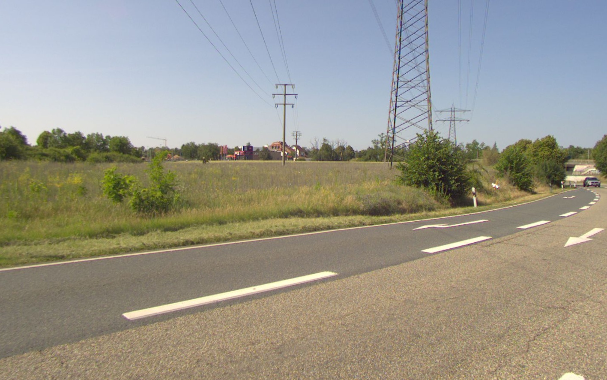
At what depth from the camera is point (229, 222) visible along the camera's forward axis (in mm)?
11757

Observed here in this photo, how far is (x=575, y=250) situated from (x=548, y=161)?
2585 inches

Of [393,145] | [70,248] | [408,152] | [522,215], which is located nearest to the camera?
[70,248]

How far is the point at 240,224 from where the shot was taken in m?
11.5

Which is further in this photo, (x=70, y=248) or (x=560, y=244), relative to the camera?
(x=560, y=244)

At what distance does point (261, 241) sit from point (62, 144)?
262 feet

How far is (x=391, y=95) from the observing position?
58881mm

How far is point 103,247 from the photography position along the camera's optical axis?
8.01 metres

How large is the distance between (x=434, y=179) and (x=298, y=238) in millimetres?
15881

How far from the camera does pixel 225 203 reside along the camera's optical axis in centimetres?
1490

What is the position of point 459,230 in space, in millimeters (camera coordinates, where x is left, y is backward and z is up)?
(-4220, -11745, -1059)

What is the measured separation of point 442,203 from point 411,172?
9.02ft

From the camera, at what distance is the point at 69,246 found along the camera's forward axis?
8.38m

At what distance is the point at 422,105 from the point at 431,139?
34.6 meters

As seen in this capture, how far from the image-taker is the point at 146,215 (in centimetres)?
1187

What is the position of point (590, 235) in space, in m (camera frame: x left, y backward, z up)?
(-7.33, -11.22, -1.10)

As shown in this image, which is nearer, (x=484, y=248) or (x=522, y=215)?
(x=484, y=248)

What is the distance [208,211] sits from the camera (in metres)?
11.8

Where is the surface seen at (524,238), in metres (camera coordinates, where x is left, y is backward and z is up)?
(-5.34, -10.55, -1.12)

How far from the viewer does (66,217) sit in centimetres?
1117

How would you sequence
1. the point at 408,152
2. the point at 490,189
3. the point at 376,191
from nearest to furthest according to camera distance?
the point at 376,191
the point at 408,152
the point at 490,189

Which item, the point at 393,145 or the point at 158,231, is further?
the point at 393,145

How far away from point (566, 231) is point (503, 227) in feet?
5.09
